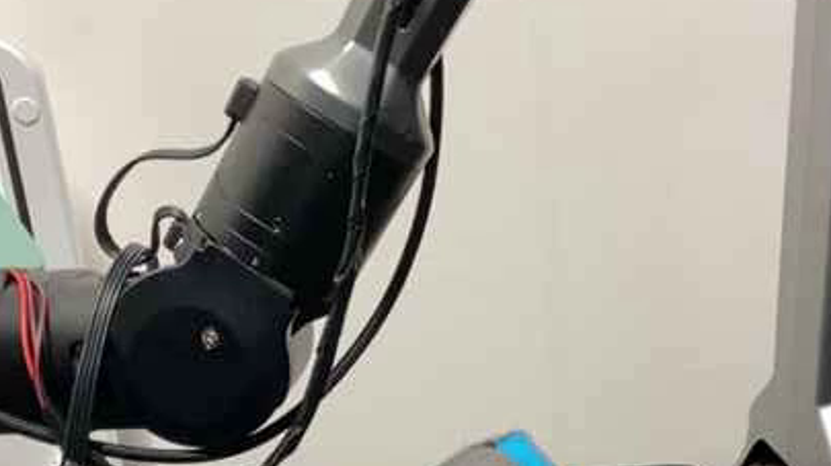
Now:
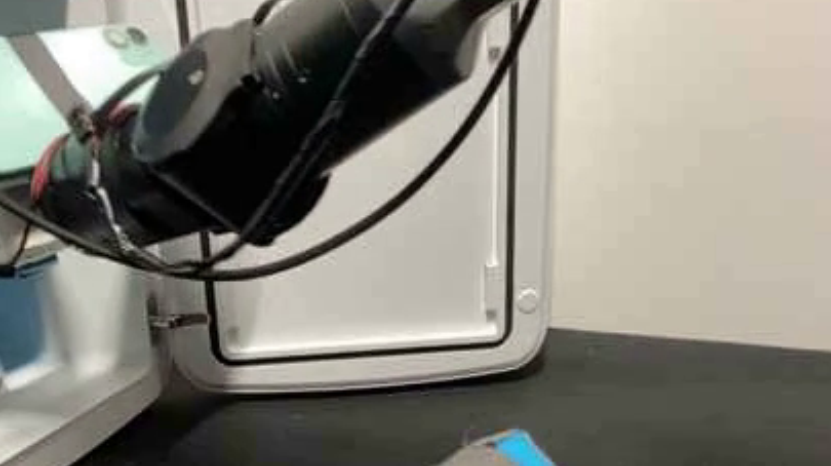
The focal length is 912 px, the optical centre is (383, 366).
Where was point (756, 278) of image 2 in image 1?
[332, 425]
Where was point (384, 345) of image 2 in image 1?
out of view
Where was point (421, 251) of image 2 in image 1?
out of view
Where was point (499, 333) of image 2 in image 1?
out of view
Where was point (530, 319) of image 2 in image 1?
out of view
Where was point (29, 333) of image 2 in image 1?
out of view
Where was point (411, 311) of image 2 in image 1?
out of view
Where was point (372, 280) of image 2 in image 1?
out of view
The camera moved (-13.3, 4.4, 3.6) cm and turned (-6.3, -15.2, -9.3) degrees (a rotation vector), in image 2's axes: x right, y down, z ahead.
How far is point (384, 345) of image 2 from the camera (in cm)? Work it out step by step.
Match in image 1: out of view, so can't triangulate
Depth ≈ 66.2 cm
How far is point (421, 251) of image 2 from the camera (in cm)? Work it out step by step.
Match in image 1: out of view, so can't triangulate
Depth ≈ 65.6 cm
